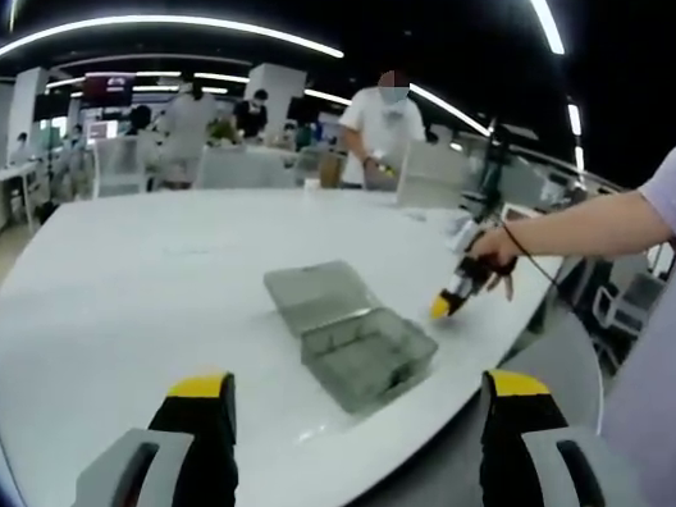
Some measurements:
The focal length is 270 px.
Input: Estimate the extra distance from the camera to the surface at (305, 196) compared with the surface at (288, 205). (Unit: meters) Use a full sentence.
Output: Subtracting the depth of the surface at (288, 205) from that of the surface at (305, 196) gives 0.18 metres.
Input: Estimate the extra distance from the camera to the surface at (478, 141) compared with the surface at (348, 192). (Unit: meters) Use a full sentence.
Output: Subtracting the depth of the surface at (348, 192) from that of the surface at (478, 141) gives 3.25 metres.
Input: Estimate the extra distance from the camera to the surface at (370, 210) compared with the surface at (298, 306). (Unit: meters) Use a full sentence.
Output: Subtracting the depth of the surface at (298, 306) from that of the surface at (370, 210) gives 0.81 metres.
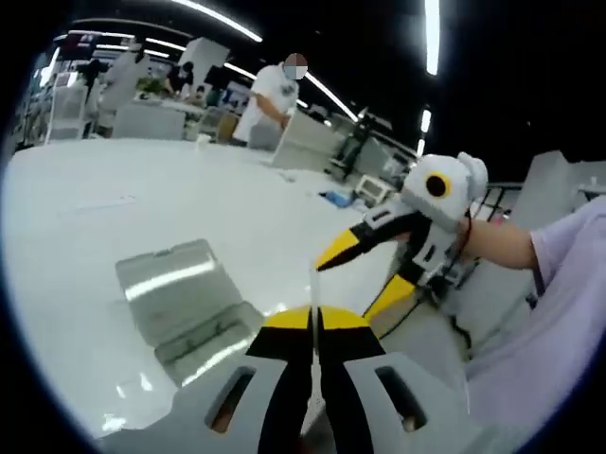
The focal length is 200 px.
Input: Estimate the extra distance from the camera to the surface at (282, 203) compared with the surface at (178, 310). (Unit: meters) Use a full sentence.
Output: Subtracting the depth of the surface at (178, 310) from that of the surface at (282, 203) gives 0.57 metres.
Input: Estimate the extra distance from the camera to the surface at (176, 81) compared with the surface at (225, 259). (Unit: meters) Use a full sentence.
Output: Subtracting the depth of the surface at (225, 259) from that of the surface at (176, 81) gives 2.12 metres.
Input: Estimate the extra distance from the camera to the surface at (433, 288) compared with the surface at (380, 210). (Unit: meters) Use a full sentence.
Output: Subtracting the depth of the surface at (380, 210) from that of the surface at (433, 288) gives 1.99 metres.
